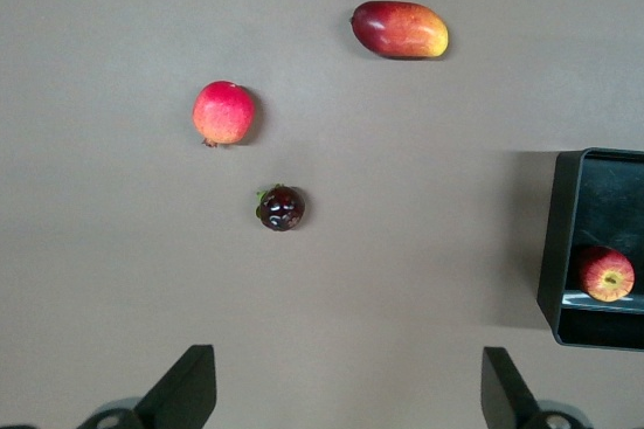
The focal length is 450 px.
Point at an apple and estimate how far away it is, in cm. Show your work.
Location: (607, 274)
Edges: (579, 274), (634, 274)
Apparent span = 634 - 579 = 55 px
Physical span ≈ 6.7 cm
Distance from the camera = focal length * physical span / apparent span = 450 * 6.7 / 55 = 54.8 cm
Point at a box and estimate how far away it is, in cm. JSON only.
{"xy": [558, 253], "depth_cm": 56.6}
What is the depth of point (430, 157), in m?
0.62
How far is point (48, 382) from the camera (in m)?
0.70
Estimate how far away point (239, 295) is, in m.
0.66
